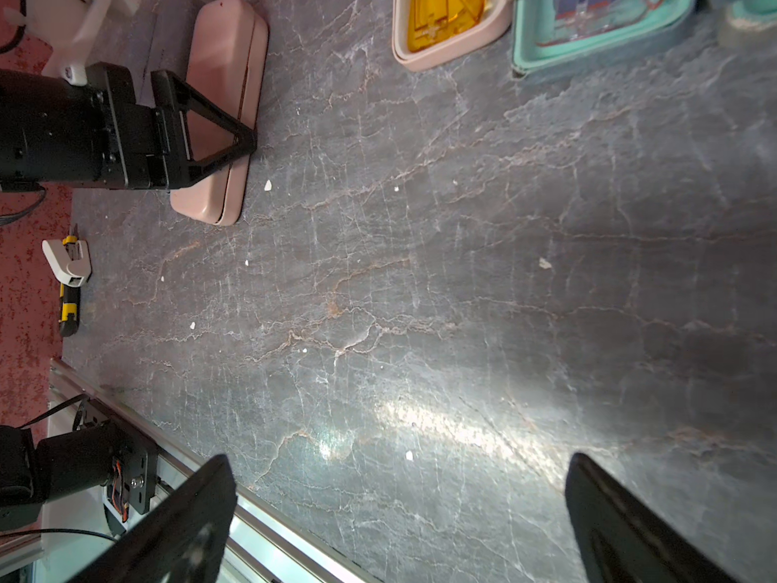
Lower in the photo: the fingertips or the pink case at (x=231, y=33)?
The fingertips

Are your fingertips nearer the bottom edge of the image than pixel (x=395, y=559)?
No

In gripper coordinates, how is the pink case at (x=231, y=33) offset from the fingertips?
Left: 131 mm, up: 134 mm, forward: 250 mm

